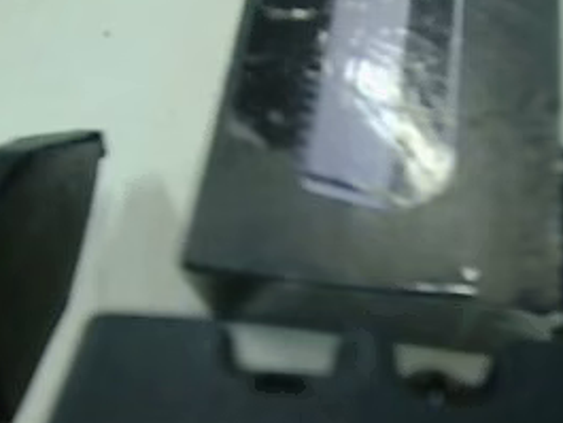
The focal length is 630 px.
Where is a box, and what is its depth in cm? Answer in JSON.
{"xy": [383, 192], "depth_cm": 8.6}
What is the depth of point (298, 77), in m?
0.096
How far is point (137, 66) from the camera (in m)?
0.137
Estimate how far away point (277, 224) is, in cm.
8.5
